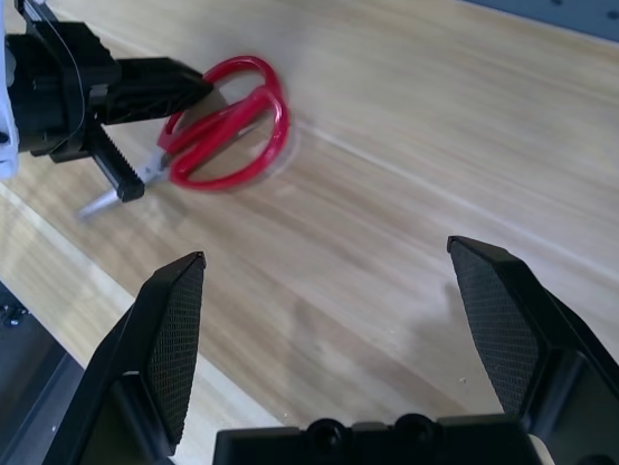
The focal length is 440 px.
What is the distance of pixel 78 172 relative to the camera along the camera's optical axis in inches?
12.54

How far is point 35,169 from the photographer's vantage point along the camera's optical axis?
0.334m

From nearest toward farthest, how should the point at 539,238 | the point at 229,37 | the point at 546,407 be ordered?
the point at 546,407
the point at 539,238
the point at 229,37

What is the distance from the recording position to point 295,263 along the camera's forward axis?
0.247 m

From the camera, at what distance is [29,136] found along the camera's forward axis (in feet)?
0.734

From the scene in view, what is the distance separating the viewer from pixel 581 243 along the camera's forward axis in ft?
0.668

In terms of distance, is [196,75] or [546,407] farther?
[196,75]

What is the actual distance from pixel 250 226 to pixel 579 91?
18.7cm

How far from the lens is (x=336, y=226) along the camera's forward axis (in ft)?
0.801

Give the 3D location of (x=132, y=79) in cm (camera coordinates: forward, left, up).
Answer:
(25.3, 10.3, 8.9)

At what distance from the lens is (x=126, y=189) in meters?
0.244

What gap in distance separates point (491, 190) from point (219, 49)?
0.678ft

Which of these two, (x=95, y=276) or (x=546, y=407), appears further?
(x=95, y=276)

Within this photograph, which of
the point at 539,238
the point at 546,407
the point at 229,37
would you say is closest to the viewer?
the point at 546,407

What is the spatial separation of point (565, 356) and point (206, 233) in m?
0.221

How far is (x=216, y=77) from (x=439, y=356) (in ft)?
0.742

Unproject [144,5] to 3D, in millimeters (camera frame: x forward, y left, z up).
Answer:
(344, 130, 180)

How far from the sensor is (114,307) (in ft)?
0.901

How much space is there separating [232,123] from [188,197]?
55mm

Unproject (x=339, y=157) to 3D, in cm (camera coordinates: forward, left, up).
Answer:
(25.3, -1.7, 4.3)

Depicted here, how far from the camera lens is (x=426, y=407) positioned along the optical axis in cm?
20.9

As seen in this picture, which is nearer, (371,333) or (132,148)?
(371,333)

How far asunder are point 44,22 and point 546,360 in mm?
267
